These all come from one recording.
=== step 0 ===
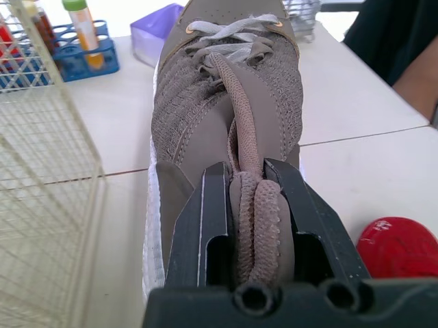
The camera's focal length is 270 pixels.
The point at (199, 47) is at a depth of 16.4 centimetres.
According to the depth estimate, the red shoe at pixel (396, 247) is 22.7 centimetres from the camera.
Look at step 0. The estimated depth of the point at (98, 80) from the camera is 45.9 centimetres.
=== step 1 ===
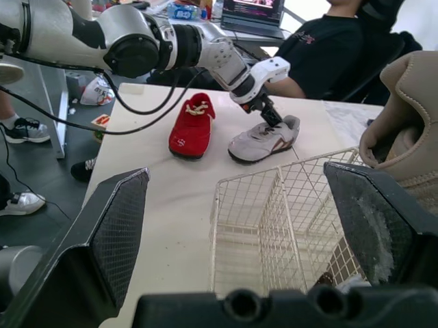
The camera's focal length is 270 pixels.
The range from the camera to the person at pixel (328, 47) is 90.2 centimetres.
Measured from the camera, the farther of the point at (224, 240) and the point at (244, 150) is the point at (244, 150).
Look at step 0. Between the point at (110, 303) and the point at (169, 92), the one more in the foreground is the point at (169, 92).
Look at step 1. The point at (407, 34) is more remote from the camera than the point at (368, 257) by 85.5 centimetres.
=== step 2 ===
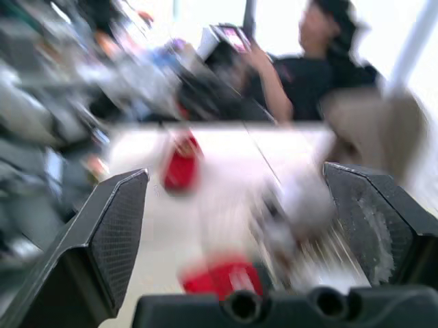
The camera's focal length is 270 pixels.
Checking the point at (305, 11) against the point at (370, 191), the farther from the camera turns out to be the point at (305, 11).
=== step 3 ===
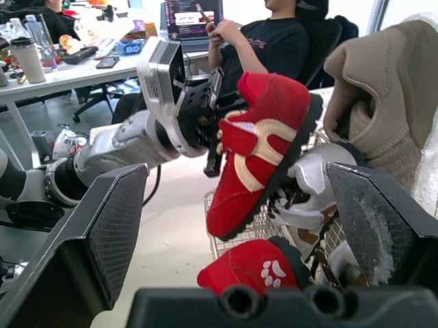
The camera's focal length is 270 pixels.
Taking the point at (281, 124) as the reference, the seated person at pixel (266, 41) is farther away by 83.9 centimetres.
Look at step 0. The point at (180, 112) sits 12.4 centimetres from the camera.
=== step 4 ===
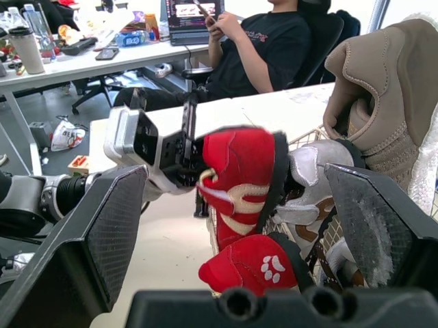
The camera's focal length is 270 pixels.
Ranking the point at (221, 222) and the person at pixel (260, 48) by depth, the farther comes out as the person at pixel (260, 48).
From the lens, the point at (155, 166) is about 24.9 centimetres away.
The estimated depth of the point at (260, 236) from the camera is 19.1 centimetres.
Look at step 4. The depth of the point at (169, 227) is 42.7 centimetres.
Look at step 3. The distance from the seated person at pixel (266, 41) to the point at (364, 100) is 90.3 centimetres.
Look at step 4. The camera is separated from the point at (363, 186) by 8.0 centimetres.
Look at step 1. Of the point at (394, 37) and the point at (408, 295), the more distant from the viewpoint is the point at (394, 37).
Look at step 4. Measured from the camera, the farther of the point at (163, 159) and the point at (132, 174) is the point at (163, 159).
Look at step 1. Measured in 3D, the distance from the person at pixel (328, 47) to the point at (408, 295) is 101.2 centimetres.
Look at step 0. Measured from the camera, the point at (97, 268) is 24.4 centimetres away.
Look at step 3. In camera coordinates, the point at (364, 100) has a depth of 23.8 centimetres.
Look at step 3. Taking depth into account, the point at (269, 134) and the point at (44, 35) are 140.9 centimetres apart.
